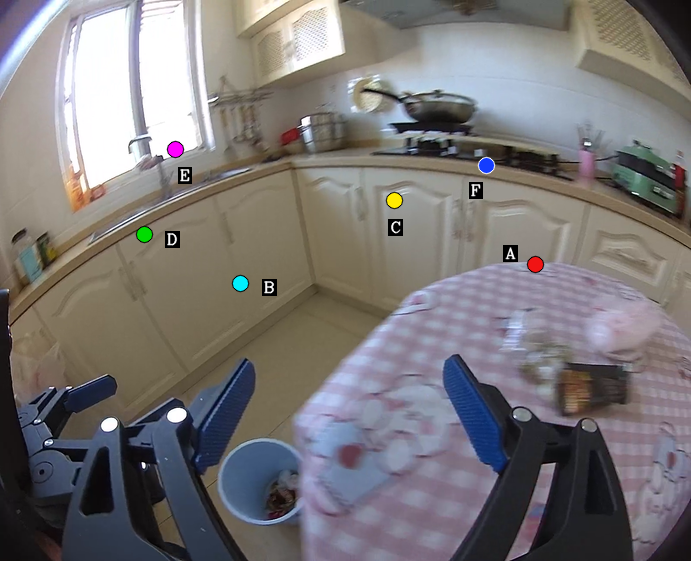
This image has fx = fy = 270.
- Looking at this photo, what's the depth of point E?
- 126.2 centimeters
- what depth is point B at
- 115.2 centimeters
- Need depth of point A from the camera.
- 34.3 centimeters
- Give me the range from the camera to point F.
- 67.1 centimeters
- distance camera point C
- 94.5 centimeters
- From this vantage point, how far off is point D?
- 73.0 centimeters
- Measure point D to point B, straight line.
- 51.1 centimeters
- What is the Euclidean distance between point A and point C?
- 68.2 centimeters
